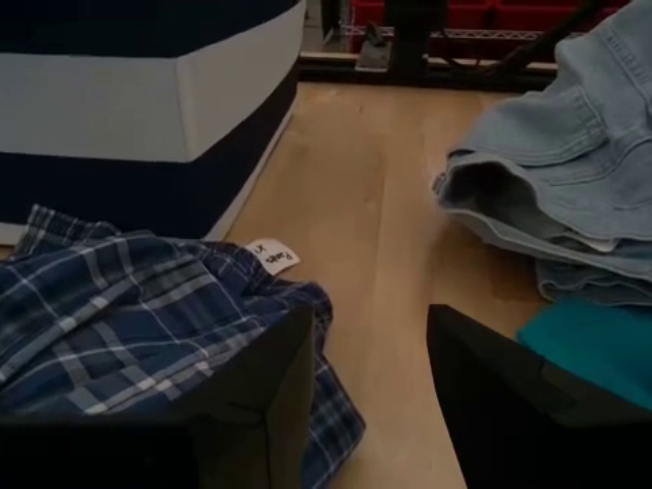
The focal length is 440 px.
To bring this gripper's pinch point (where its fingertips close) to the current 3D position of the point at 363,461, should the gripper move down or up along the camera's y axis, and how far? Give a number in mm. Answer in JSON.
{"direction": "down", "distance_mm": 87}

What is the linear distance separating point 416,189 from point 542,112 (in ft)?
0.42

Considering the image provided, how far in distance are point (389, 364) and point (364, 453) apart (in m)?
0.06

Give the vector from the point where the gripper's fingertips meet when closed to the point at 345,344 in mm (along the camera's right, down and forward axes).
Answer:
(0, 42, 165)

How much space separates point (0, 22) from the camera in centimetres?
23.0

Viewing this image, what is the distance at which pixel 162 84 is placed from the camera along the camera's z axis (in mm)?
242

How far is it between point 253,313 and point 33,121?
0.18 metres

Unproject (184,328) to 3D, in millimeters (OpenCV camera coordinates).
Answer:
(-65, 39, 203)

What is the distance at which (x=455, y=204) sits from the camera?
305 mm

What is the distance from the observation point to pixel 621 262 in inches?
10.29

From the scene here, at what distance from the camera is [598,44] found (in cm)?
37.3

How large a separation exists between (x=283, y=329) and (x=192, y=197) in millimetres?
227

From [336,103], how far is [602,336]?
0.47 meters

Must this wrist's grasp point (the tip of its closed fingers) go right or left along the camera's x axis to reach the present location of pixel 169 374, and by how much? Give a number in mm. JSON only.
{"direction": "left", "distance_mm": 69}

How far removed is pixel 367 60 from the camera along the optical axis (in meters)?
0.73

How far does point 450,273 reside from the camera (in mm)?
329

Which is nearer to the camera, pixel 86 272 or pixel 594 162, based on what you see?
pixel 86 272

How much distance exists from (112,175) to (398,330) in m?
0.21

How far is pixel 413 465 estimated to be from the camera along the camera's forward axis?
0.21 meters

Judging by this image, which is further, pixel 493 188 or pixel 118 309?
pixel 493 188

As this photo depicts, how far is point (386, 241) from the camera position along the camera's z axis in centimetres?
36.3

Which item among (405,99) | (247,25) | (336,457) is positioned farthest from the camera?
(405,99)

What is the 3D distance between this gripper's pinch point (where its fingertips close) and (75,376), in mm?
110

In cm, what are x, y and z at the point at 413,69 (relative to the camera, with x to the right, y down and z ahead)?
(13.4, -26.7, 67.1)

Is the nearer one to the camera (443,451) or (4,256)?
(443,451)

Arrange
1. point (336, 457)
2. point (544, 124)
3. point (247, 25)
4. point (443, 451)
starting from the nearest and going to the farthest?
point (336, 457), point (443, 451), point (247, 25), point (544, 124)

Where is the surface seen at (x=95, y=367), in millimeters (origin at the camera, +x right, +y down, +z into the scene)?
(-83, 44, 158)
